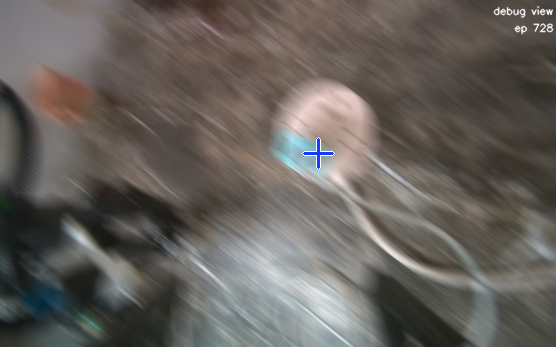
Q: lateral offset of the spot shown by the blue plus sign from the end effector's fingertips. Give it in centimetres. right by 3.3 cm
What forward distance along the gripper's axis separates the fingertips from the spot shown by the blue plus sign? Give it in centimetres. about 8.9 cm
